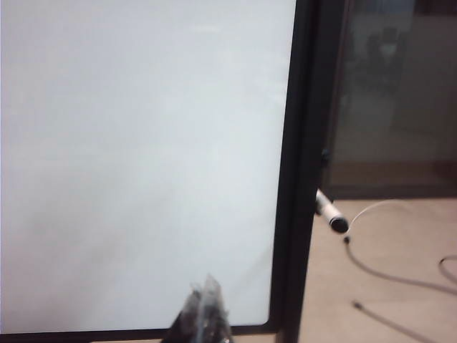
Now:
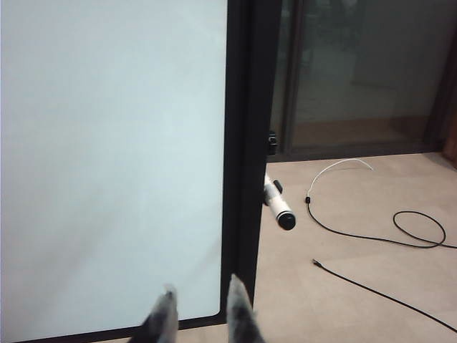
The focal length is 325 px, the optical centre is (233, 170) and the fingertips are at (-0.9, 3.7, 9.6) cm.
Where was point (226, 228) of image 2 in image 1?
[278, 235]
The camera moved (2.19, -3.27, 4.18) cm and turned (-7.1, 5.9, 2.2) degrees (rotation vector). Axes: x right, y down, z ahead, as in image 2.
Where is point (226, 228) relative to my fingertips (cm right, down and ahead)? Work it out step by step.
Match in image 1: (278, 235)
Lens distortion: small
Without the rotation = (278, 235) rotated by (7.1, -5.9, -2.2) degrees = (245, 192)
Parallax in y = 192 - 228 = -36 px
Pixels from centre = 192 - 170 = 22 px
Depth = (focal length × move down - pixels from centre × move ahead) / parallax = (325 × (-3.27) - 22 × 4.18) / (-36) = (-1062.75 - 91.96) / (-36) = -1154.71 / (-36) = 32.1 cm
Right of the camera = (x - centre x) × depth / focal length = (226 - 233) × 32.1 / 325 = -0.7 cm
Down from the camera = (y - centre y) × depth / focal length = (228 - 170) × 32.1 / 325 = 5.7 cm
Offset = (right, down, depth) - fingertips = (-0.7, 5.7, 32.1) - (-0.9, 3.7, 9.6) = (0.2, 2.0, 22.5) cm
Between the fingers? no
